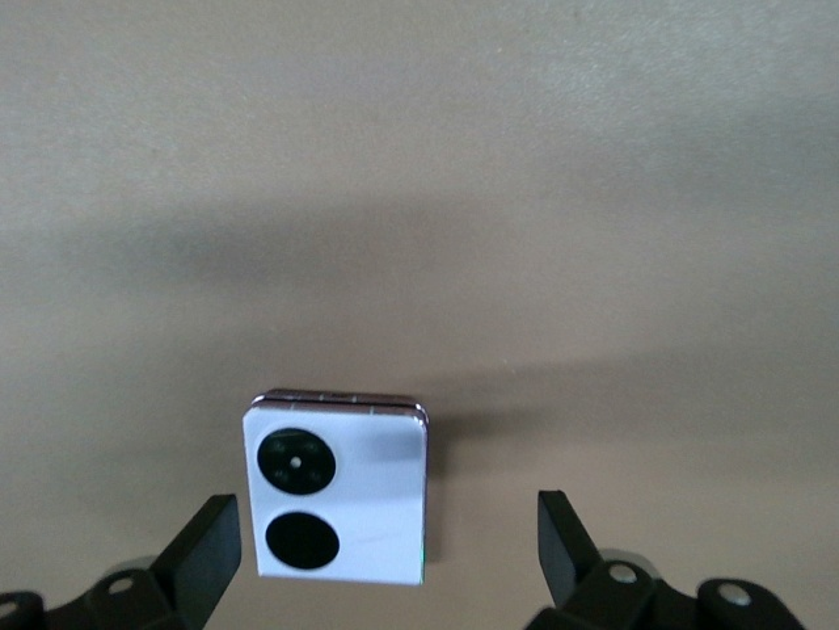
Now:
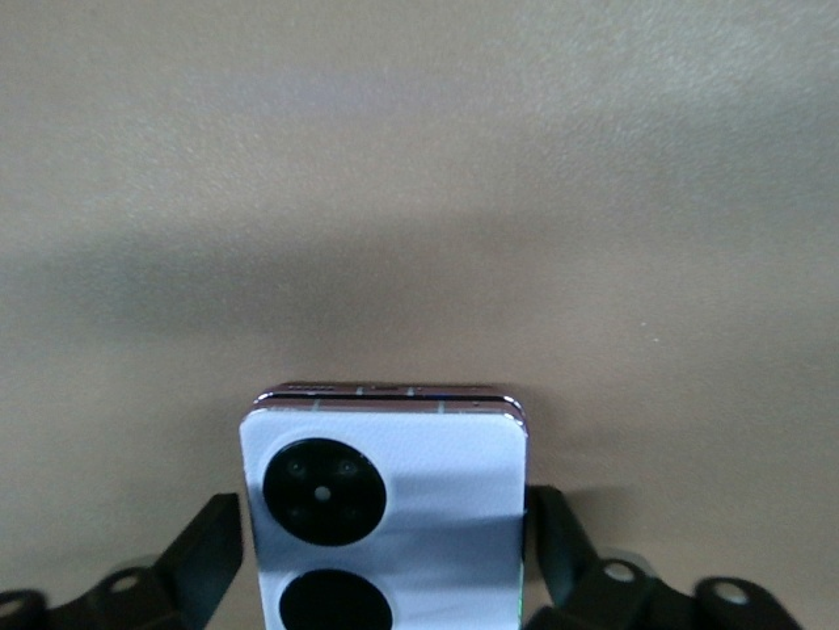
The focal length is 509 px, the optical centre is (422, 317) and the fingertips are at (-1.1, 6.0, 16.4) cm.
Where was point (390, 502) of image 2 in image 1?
[338, 469]
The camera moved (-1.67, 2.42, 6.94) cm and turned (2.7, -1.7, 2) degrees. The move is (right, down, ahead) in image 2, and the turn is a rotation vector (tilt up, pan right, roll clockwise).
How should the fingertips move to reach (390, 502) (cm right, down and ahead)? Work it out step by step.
Match in image 1: (338, 469)
Lens distortion: small
With the camera's turn undone = (338, 469) rotated by (-2.7, 1.7, -2) degrees = (358, 497)
Parallax in x = 358 - 390 = -32 px
Pixels from centre = 358 - 422 = -64 px
Depth = (focal length * move right - pixels from centre * move ahead) / parallax = (509 * (-1.67) - (-64) * 6.94) / (-32) = (-850.03 - (-444.16)) / (-32) = -405.87 / (-32) = 12.7 cm
Right of the camera = (x - centre x) * depth / focal length = (390 - 422) * 12.7 / 509 = -0.8 cm
Down from the camera = (y - centre y) * depth / focal length = (502 - 317) * 12.7 / 509 = 4.6 cm
From the fingertips = (right, down, depth) - fingertips = (-0.8, 4.6, 12.7) - (-1.1, 6.0, 16.4) = (0.3, -1.4, -3.7) cm
Between the fingers? maybe
